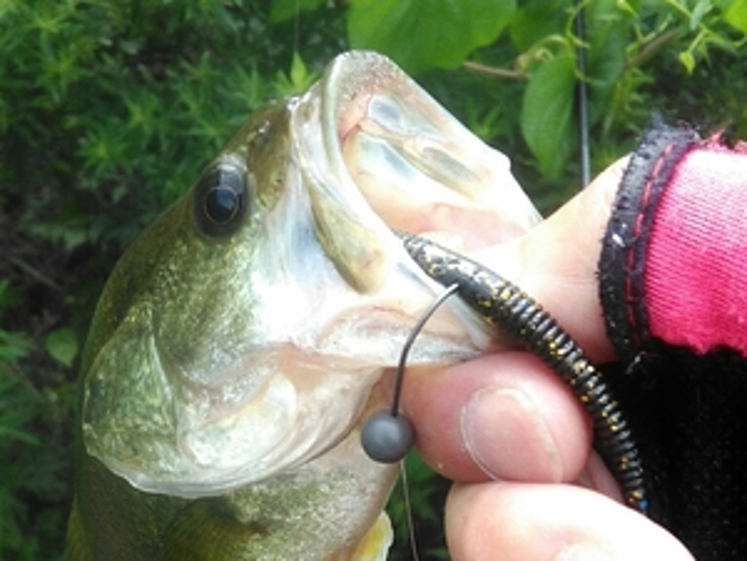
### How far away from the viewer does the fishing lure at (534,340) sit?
24.7 centimetres

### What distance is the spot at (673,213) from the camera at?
24.2 centimetres

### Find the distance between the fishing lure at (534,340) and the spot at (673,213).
2.9 centimetres

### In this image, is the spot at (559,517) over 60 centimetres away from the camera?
no

